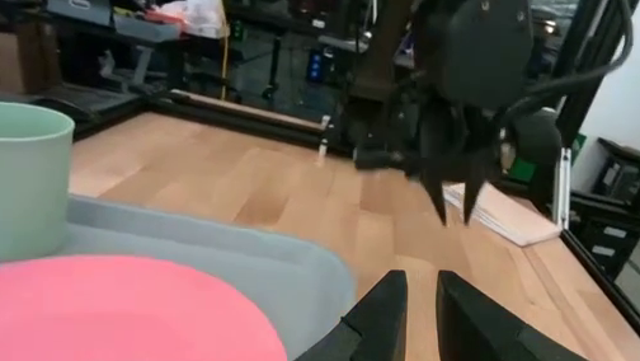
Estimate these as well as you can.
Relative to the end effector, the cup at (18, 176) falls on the left.
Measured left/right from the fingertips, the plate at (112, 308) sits 21.3 centimetres to the left.
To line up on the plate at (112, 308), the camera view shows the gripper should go down.
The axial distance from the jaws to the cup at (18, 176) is 19.0 centimetres.
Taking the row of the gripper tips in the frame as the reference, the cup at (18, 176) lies above it.
